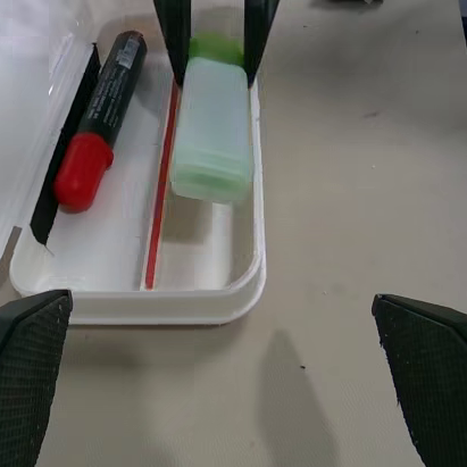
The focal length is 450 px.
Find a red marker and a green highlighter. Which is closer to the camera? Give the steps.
Red marker: at (89, 156), depth ≈ 18.6 cm
Green highlighter: at (210, 169), depth ≈ 14.9 cm
Compare the depths: 14.9 < 18.6
Answer: green highlighter
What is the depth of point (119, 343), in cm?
15.6
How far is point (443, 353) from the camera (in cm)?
7.6
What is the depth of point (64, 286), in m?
0.17
